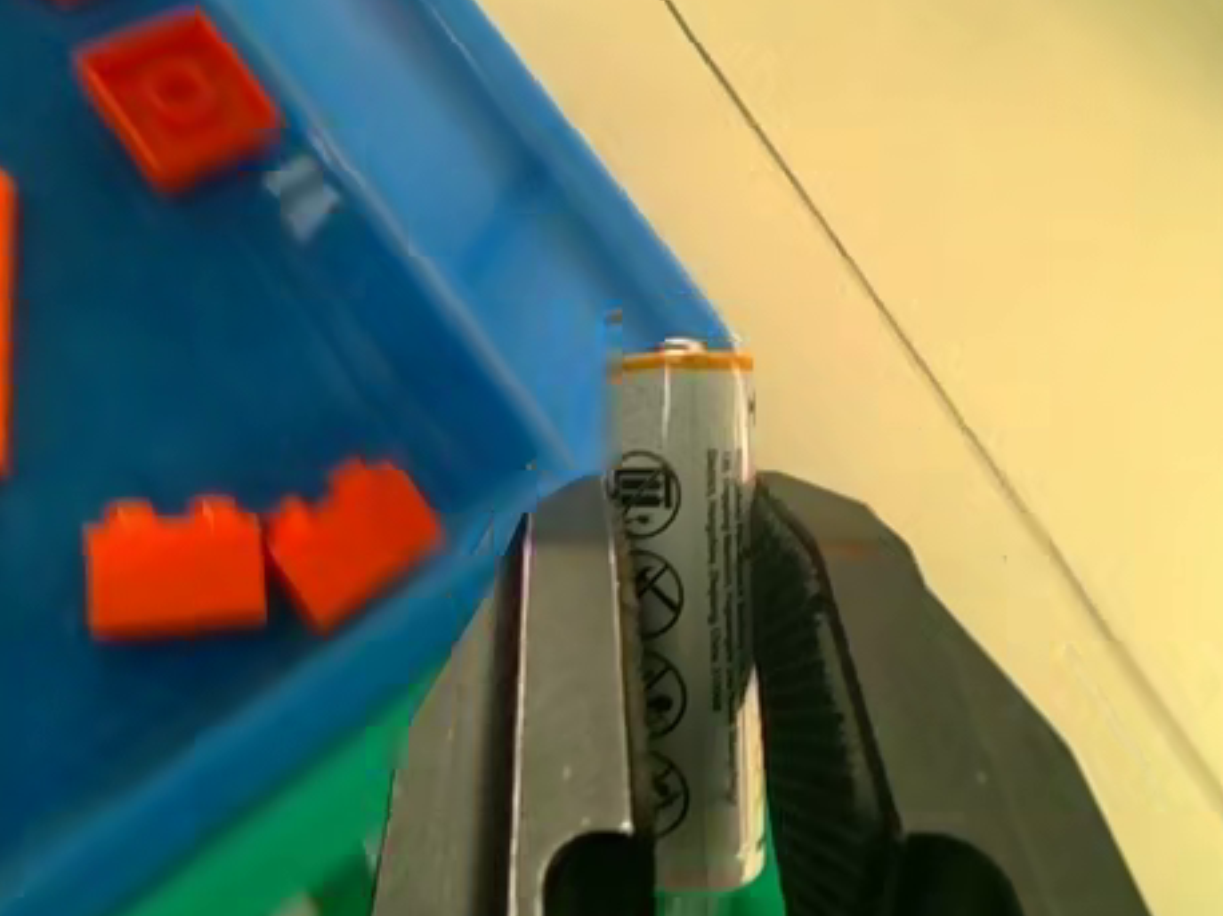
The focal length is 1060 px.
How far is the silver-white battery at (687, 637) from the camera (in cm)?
9.4
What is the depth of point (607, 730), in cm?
6.4
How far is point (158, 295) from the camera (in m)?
0.212
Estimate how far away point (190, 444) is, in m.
0.203
